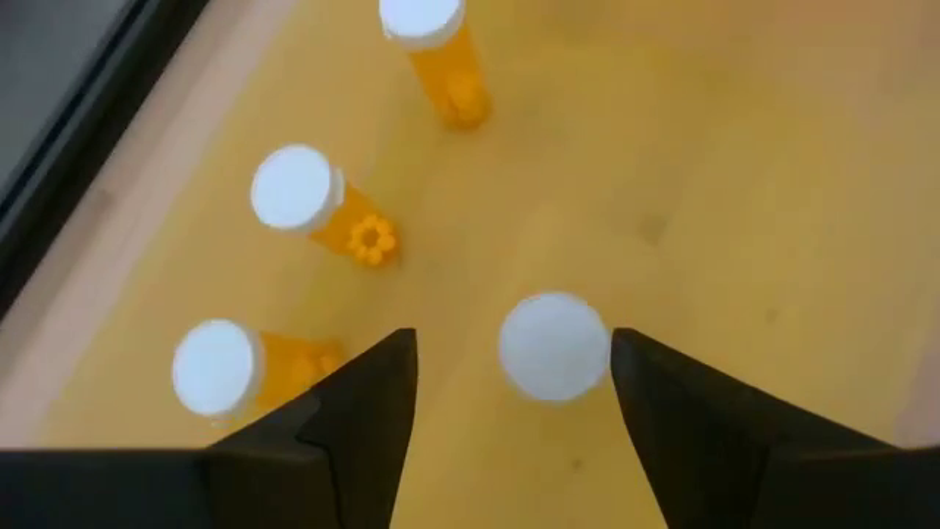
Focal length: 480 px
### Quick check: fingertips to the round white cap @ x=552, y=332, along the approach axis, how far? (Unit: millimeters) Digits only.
5

